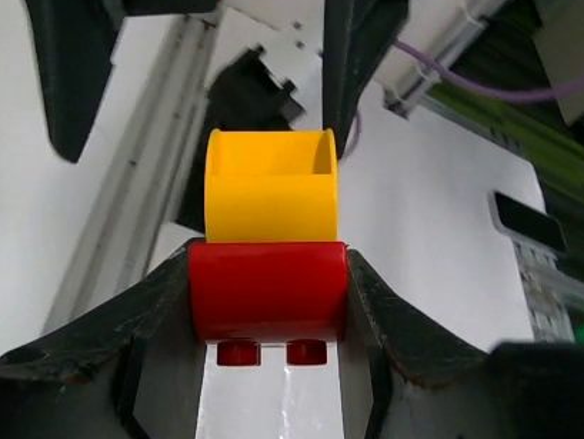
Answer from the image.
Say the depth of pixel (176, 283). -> It's about 11.2 centimeters away.
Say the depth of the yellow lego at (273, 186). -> It's about 13.4 centimeters away.
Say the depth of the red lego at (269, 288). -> It's about 11.8 centimeters away.
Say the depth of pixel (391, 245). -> It's about 70.6 centimeters away.
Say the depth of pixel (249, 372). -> It's about 51.5 centimeters away.
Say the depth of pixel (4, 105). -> It's about 53.8 centimeters away.
